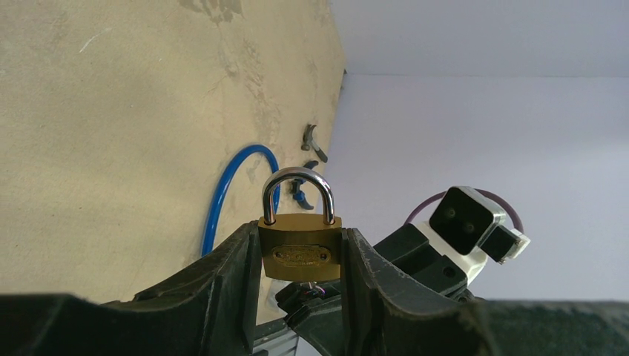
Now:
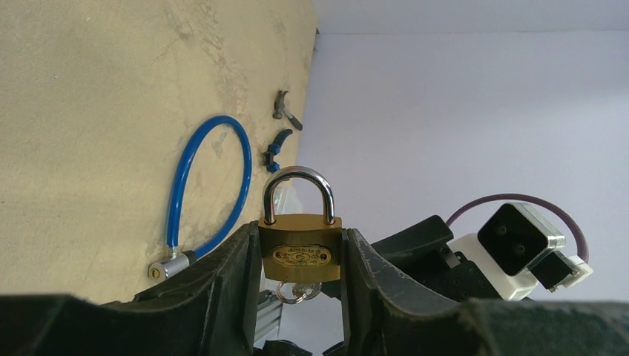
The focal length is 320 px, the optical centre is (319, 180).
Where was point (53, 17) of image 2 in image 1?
[136, 58]
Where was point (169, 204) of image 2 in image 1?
[206, 222]
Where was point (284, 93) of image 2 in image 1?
[312, 126]
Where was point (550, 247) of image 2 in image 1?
moved
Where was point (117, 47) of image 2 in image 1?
[179, 82]
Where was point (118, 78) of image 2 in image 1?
[176, 108]
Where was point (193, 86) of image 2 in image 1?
[235, 117]
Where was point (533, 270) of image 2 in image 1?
moved
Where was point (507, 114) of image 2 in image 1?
[529, 154]
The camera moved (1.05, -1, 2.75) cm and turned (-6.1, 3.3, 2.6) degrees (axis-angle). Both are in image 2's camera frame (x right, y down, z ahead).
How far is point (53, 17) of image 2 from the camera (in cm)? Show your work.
Same point in image 1: (136, 58)
Lens distortion: small
Without the rotation = (136, 58) rotated by (6.1, -3.3, -2.6) degrees = (94, 21)
Parallax in x = 94 − 53 = 41 px
Pixels from centre = 94 − 319 = -225 px
Depth = (focal length × move right − pixels from centre × move ahead) ÷ parallax = (320 × 1.05 − (-225) × 2.75) ÷ 41 = (336 − (-618.75)) ÷ 41 = 954.75 ÷ 41 = 23.3 cm
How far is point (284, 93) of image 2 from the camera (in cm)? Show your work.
Same point in image 1: (312, 126)
Lens distortion: small
Without the rotation = (312, 126) rotated by (6.1, -3.3, -2.6) degrees = (290, 91)
Parallax in x = 290 − 284 = 6 px, too small to triangulate
Estimated depth ≈ 65.2 cm
